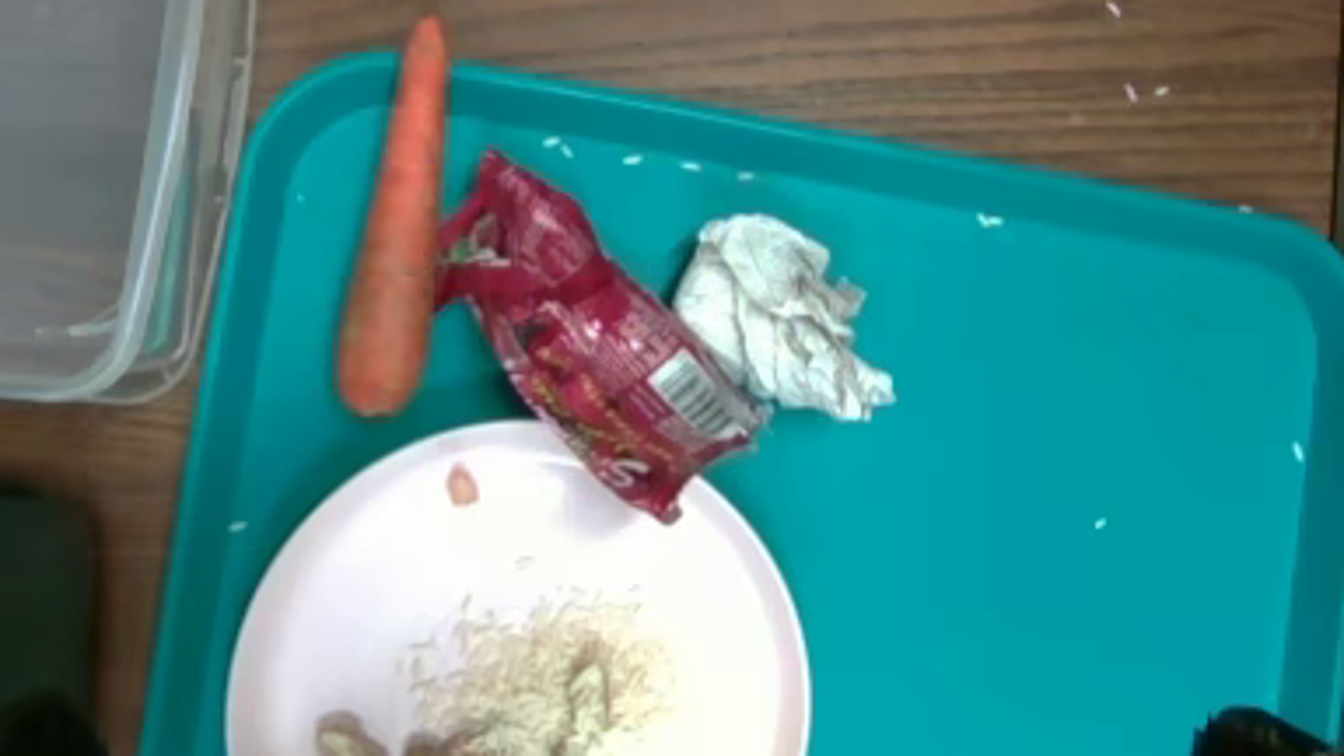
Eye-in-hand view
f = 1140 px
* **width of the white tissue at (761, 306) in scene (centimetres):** 4.4
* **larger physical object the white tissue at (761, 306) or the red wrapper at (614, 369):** red wrapper
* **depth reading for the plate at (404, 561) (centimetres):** 37.5
